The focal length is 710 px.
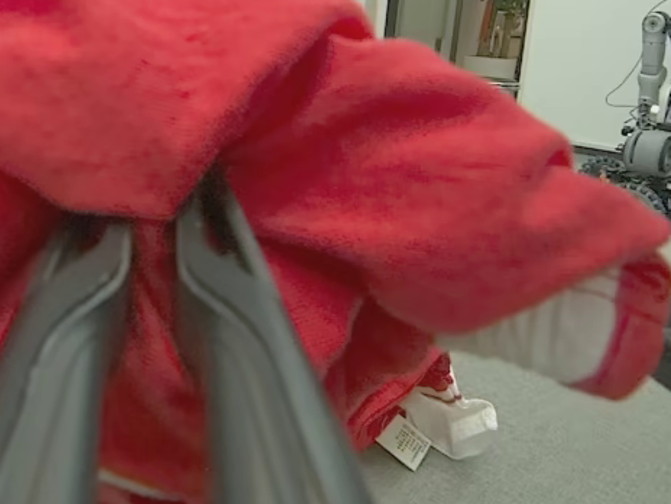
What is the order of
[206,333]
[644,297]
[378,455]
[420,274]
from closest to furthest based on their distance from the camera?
[206,333] → [420,274] → [644,297] → [378,455]

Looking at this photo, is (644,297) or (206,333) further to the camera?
(644,297)

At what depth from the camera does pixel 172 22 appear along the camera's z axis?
8.4cm

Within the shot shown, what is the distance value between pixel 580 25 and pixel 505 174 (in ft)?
13.439

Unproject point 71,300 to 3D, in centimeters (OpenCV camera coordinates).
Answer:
(-2.7, 0.6, 7.2)

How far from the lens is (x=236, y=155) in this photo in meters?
0.092

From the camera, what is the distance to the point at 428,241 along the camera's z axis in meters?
0.098

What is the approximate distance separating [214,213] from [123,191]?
12 millimetres

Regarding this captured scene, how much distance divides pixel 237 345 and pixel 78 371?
0.052 ft

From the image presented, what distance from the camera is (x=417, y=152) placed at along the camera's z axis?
0.099 m

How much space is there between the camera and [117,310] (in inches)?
3.04

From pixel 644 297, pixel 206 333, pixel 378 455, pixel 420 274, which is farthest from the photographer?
pixel 378 455

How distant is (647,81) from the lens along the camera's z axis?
9.207 ft

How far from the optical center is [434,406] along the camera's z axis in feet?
1.866

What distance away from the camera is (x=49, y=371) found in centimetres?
6.6

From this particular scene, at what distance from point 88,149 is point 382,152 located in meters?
0.040

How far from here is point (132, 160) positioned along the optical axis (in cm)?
7.8

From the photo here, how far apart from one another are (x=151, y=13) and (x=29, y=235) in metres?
0.031

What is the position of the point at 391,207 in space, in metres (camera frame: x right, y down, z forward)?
(0.007, -0.006, 0.099)

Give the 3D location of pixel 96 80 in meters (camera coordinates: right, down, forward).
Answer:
(-0.026, -0.019, 0.076)

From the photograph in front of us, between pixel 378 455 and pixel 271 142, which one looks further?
pixel 378 455
